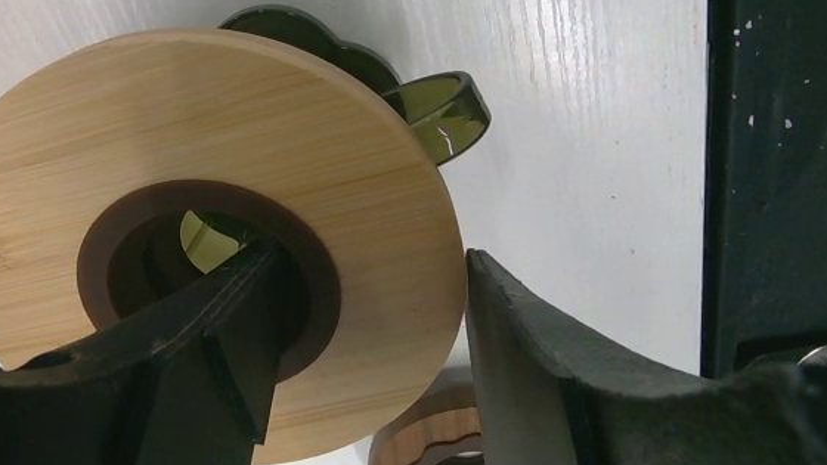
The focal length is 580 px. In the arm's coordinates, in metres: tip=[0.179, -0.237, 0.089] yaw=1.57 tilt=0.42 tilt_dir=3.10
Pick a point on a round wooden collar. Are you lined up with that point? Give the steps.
Round wooden collar: at (141, 111)
Where the gripper would land: (377, 254)
Error right in the image ≈ -0.046 m
Error up in the image ≈ 0.045 m
Image right, in the arm's axes = (cos(yaw), sin(yaw)) = (cos(1.57), sin(1.57)) = (0.001, 1.000)
Image up, in the arm's axes = (-sin(yaw), cos(yaw)) = (-1.000, 0.001)
Move = error right · image right + error up · image up = -0.046 · (0.001, 1.000) + 0.045 · (-1.000, 0.001) = (-0.045, -0.046) m
Target = tip + move = (0.179, -0.237) + (-0.045, -0.046) = (0.134, -0.283) m
Length of the move = √((-0.045)² + (-0.046)²) = 0.064 m
Lined up (within 0.02 m)? 0.064 ≥ 0.02, so no
